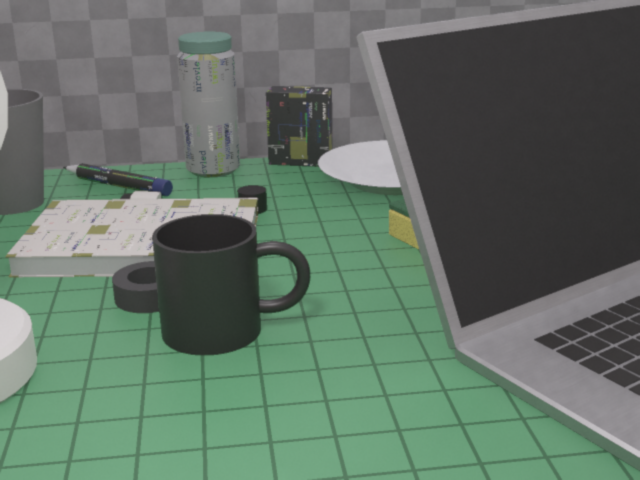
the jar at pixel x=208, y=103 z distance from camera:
916 mm
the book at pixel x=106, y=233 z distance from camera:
758 mm
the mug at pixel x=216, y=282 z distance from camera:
580 mm
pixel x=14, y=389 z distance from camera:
552 mm
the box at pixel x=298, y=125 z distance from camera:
967 mm
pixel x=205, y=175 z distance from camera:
950 mm
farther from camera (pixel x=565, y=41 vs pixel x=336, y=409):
pixel x=565, y=41
